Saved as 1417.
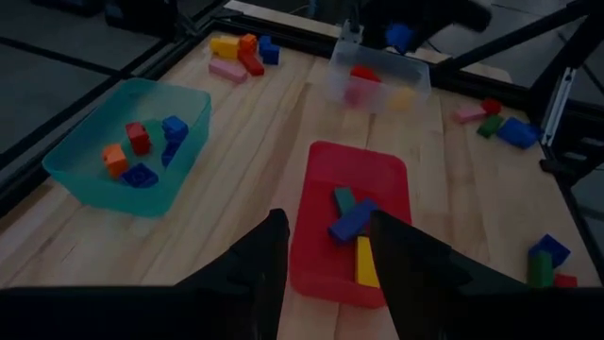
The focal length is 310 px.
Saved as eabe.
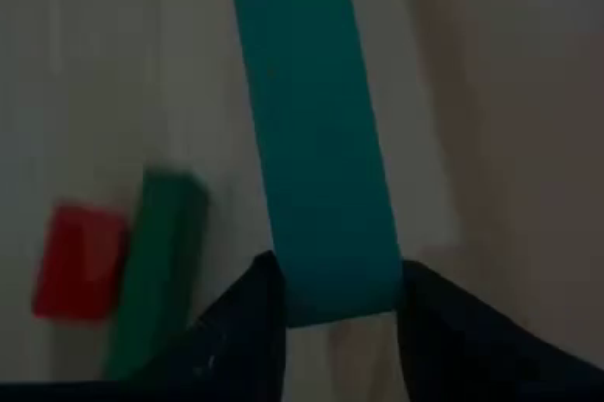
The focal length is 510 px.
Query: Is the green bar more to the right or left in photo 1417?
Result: right
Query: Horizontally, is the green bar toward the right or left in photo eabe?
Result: left
